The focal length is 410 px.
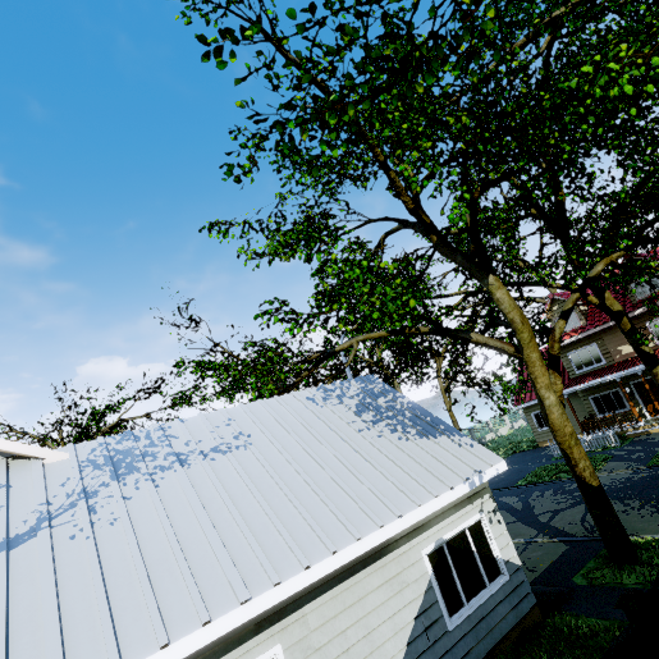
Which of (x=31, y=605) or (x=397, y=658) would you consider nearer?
(x=31, y=605)

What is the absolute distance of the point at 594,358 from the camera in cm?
2483

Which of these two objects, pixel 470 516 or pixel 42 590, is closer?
pixel 42 590

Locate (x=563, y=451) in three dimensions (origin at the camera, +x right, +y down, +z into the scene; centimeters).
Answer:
(594, 307, 997)

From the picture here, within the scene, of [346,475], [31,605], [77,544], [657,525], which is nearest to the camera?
[31,605]

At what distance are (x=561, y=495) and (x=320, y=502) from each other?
14.3 m

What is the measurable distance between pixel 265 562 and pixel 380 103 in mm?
8165

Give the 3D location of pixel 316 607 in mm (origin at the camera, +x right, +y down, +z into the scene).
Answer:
(-175, 4376, 6567)

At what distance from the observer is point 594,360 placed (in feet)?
81.5

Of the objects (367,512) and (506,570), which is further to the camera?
(506,570)

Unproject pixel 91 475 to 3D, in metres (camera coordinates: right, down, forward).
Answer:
(-4.25, 2.63, 7.79)

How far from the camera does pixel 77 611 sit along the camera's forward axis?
551cm

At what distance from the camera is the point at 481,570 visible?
8315 millimetres

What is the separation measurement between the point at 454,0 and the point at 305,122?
222 centimetres

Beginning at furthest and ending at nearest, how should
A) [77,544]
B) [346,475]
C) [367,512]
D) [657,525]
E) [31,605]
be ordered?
[657,525] > [346,475] > [367,512] > [77,544] > [31,605]

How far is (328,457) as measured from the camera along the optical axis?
28.8ft

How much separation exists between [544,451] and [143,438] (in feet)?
87.4

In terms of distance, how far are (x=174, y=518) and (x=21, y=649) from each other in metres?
2.25

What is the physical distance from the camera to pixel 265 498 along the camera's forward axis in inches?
298

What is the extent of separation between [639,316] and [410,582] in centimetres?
2300

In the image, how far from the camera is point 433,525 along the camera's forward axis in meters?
8.17

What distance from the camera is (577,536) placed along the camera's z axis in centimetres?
1237

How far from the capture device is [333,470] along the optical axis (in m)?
8.42
